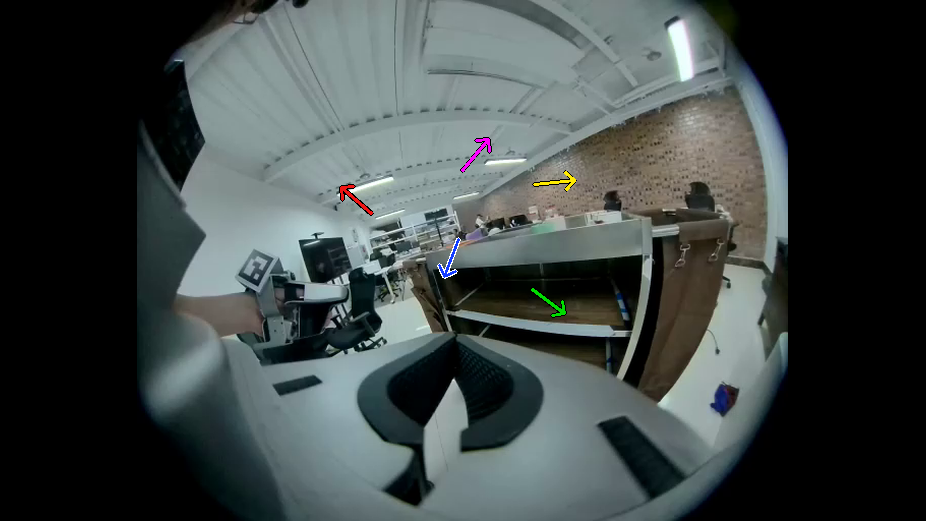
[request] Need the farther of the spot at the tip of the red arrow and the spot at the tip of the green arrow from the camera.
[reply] The spot at the tip of the red arrow.
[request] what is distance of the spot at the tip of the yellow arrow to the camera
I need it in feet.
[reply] ~9.4 ft.
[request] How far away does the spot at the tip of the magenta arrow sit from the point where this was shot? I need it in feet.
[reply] ~9.3 ft.
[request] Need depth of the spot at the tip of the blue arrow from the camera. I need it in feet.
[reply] ~2.4 ft.
